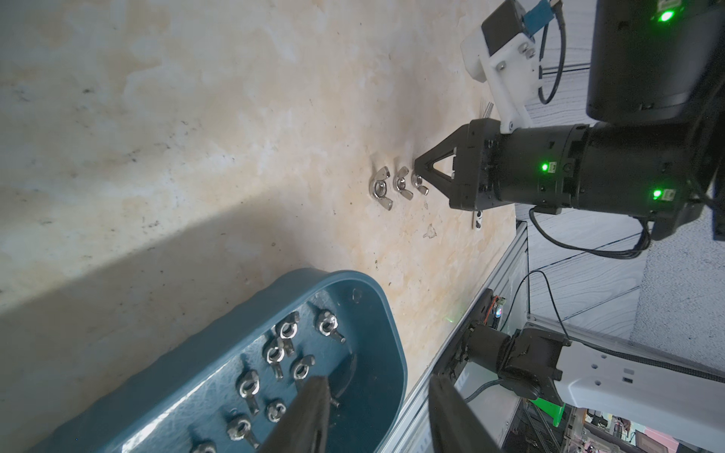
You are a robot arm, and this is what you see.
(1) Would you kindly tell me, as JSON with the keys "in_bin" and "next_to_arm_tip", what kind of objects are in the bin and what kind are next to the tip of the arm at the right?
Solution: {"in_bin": "metal wing nuts", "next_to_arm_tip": "metal wing nuts"}
(2) How far does the point at x=378, y=55 lie from the point of view of this shot in centimeters?
Solution: 23.5 centimeters.
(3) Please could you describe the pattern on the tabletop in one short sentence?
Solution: It has a mottled, stone-like pattern with small darker specks.
(4) Need depth of the point at x=389, y=389 from the camera. [centimeters]
Solution: 23.0 centimeters.
(5) Say whether the box seen at x=377, y=298 is located less than 40 centimeters from the camera that shot this.
Solution: Yes.
(6) Estimate the distance between the camera and the table seen at x=332, y=144. [centimeters]
Solution: 21.6 centimeters.
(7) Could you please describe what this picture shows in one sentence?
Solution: A black robot arm reaches towards a few metal wing nuts on a beige tabletop, beside a blue bin holding more wing nuts, with the dark fingers of the camera's own gripper at the bottom edge.
